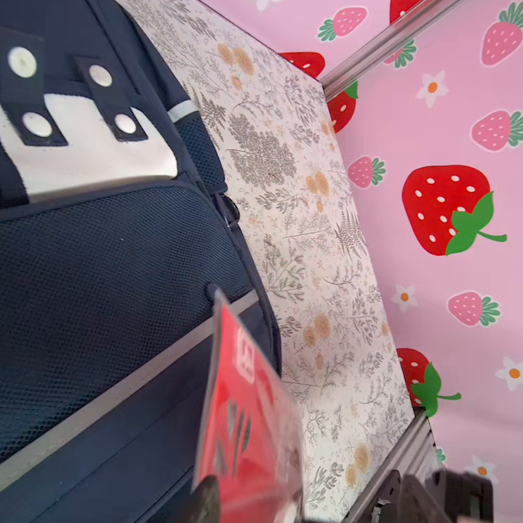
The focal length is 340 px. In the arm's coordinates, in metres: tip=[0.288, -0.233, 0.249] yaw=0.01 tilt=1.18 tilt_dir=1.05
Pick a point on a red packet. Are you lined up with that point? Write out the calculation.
Red packet: at (249, 450)
Going straight down, the gripper lands at: (96, 489)
Error right in the image ≈ 0.023 m
Error up in the image ≈ 0.014 m
Image right, in the arm's axes = (cos(yaw), sin(yaw)) = (cos(0.01), sin(0.01)) = (1.000, 0.010)
Image up, in the arm's axes = (-sin(yaw), cos(yaw)) = (-0.010, 1.000)
Move = error right * image right + error up * image up = 0.023 * (1.000, 0.010) + 0.014 * (-0.010, 1.000) = (0.023, 0.014) m
Goal = tip + move = (0.288, -0.233) + (0.023, 0.014) = (0.311, -0.219) m
Distance to move = sqrt(0.023^2 + 0.014^2) = 0.027 m
Lined up (within 0.02 m)? 0.027 >= 0.02, so no
